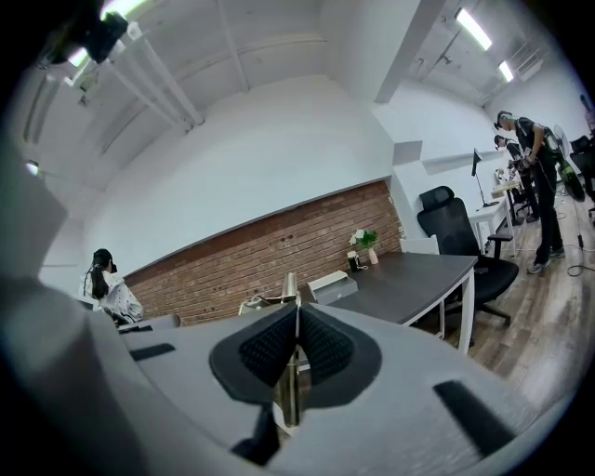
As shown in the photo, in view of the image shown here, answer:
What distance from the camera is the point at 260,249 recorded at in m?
1.197

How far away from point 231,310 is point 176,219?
1022mm

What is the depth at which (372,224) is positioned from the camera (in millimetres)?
1212

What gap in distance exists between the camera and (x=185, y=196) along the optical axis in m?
1.103

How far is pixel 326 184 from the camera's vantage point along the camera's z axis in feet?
3.617

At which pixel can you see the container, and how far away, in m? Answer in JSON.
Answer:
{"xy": [338, 291], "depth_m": 0.716}

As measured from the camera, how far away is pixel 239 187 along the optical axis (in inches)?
43.38

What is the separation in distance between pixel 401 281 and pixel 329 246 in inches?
25.94

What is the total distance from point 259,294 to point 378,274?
0.968m

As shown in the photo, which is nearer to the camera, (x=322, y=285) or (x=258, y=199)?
(x=322, y=285)

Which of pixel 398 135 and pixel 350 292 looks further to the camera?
pixel 398 135

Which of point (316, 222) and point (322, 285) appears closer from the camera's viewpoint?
point (322, 285)

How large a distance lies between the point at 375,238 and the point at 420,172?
34.85 inches

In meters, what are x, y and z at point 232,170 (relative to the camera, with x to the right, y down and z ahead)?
(-0.591, -0.569, 1.116)

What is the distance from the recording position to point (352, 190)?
1.240 metres

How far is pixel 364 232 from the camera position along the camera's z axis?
3.367 ft

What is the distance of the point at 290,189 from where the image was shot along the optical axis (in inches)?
43.25

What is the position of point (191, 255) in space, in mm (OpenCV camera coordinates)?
(-1072, 209, 1192)
